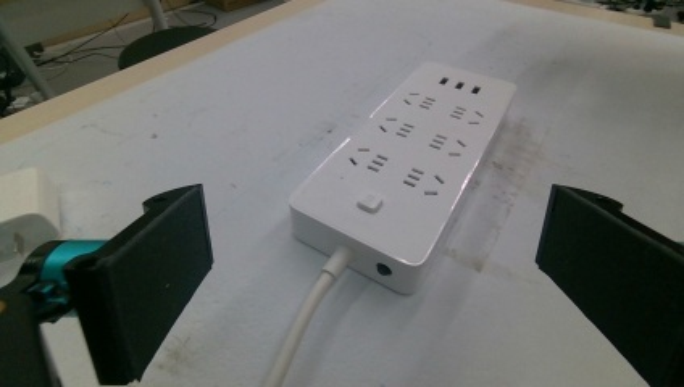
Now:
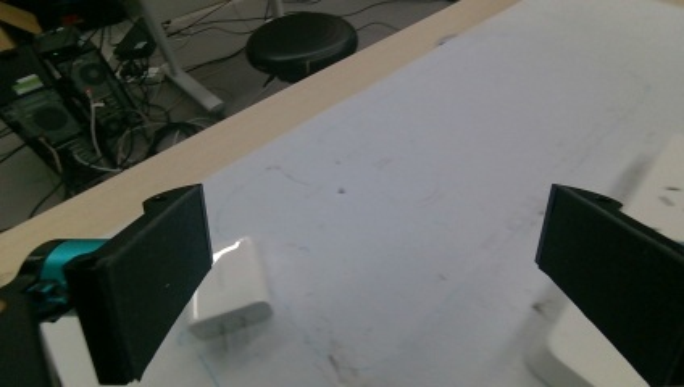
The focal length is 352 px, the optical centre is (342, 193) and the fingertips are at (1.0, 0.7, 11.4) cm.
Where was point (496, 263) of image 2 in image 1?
[282, 169]
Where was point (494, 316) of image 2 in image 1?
[272, 206]
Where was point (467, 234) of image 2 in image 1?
[262, 153]
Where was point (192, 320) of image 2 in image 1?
out of view
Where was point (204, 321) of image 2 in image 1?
out of view
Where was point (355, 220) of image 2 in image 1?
[163, 155]
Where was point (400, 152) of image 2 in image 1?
[216, 102]
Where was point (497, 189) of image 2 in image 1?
[296, 119]
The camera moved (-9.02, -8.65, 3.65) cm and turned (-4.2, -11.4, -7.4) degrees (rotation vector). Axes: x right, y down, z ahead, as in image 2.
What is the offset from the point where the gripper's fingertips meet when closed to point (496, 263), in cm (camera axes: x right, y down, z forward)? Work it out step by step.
Same point in image 1: (282, 169)
Lens distortion: small
Without the rotation = (282, 169) rotated by (4.2, 11.4, 7.4) degrees = (357, 140)
Disparity in x = 357 − 496 = -139 px
Pixels from centre = 357 − 342 = 15 px
Depth = (focal length × move right − pixels from centre × move ahead) / disparity = (352 × (-9.02) − 15 × 3.65) / (-139) = (-3175.04 − 54.75) / (-139) = -3229.79 / (-139) = 23.2 cm
Right of the camera = (x − centre x) × depth / focal length = (496 − 342) × 23.2 / 352 = 10.1 cm
Down from the camera = (y − centre y) × depth / focal length = (263 − 193) × 23.2 / 352 = 4.6 cm
Offset = (right, down, depth) − fingertips = (10.1, 4.6, 23.2) − (1.0, 0.7, 11.4) = (9.1, 3.9, 11.8) cm
Would the fingertips close on that exact spot? no
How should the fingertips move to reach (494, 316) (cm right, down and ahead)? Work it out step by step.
Same point in image 1: (272, 206)
Lens distortion: small
Without the rotation = (272, 206) rotated by (4.2, 11.4, 7.4) degrees = (343, 176)
Disparity in x = 343 − 494 = -151 px
Pixels from centre = 343 − 342 = 1 px
Depth = (focal length × move right − pixels from centre × move ahead) / disparity = (352 × (-9.02) − 1 × 3.65) / (-151) = (-3175.04 − 3.65) / (-151) = -3178.69 / (-151) = 21.1 cm
Right of the camera ≈ 9.2 cm
Down from the camera ≈ 7.5 cm
Offset = (right, down, depth) − fingertips = (9.2, 7.5, 21.1) − (1.0, 0.7, 11.4) = (8.2, 6.8, 9.7) cm
Would the fingertips close on that exact spot? no
